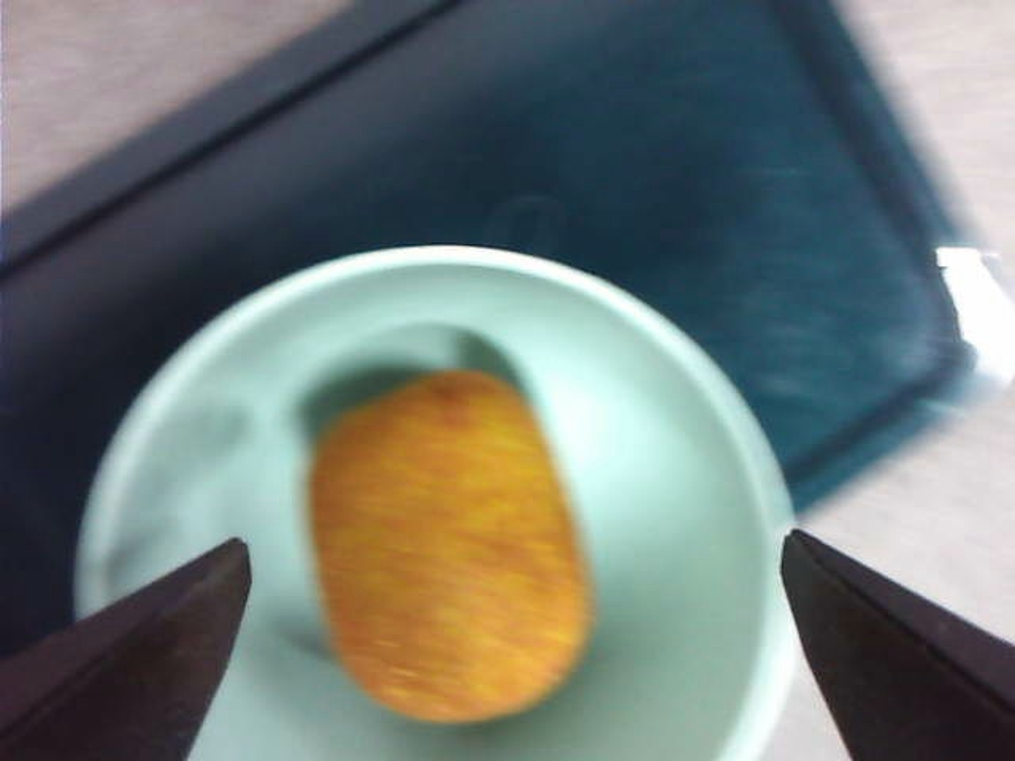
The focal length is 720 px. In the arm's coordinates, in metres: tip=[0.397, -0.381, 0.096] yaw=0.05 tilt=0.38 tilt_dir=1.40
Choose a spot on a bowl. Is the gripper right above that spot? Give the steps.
Bowl: pixel (668, 468)
Going straight down, the gripper lands at: (516, 531)
Offset right in the image ~ 0.035 m
Offset up in the image ~ 0.010 m
Image right, in the arm's axes = (cos(yaw), sin(yaw)) = (cos(0.05), sin(0.05)) = (0.999, 0.050)
Image up, in the arm's axes = (-sin(yaw), cos(yaw)) = (-0.050, 0.999)
Move = offset right * image right + offset up * image up = 0.035 * (0.999, 0.050) + 0.010 * (-0.050, 0.999) = (0.034, 0.012) m
New position = tip + move = (0.397, -0.381) + (0.034, 0.012) = (0.431, -0.369) m
Length of the move = sqrt(0.034**2 + 0.012**2) = 0.036 m
Lined up (within 0.02 m)? 0.036 >= 0.02, so no
